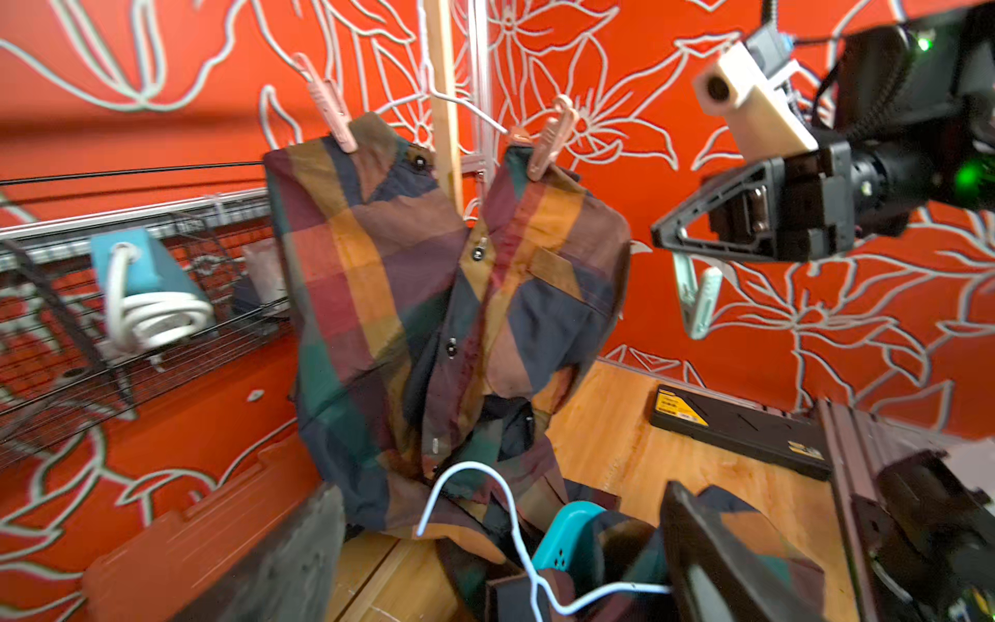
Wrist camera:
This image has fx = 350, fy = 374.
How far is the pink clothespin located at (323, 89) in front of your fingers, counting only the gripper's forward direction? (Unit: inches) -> 11.2 in.
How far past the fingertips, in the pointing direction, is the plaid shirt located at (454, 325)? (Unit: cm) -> 21.9 cm.
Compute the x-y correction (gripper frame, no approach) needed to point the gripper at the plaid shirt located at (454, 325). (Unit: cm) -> Left by 4.6 cm; down by 7.8 cm.
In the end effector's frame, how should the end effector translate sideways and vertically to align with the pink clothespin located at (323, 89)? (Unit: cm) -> Left by 15.6 cm; up by 10.5 cm.
